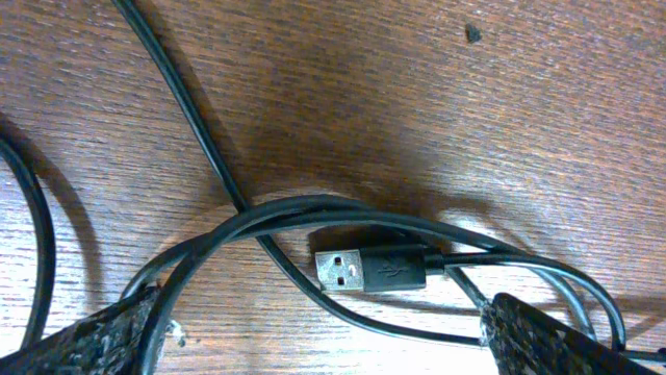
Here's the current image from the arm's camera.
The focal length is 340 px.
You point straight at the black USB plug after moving 1.5 cm to the right and 1.0 cm up.
